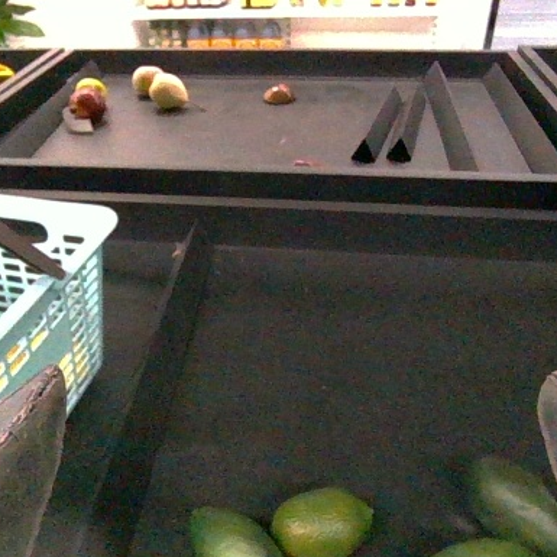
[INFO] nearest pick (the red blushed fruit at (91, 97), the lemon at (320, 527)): the lemon
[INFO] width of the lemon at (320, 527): 3 inches
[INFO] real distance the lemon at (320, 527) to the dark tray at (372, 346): 11 inches
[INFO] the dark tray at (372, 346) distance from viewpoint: 27 inches
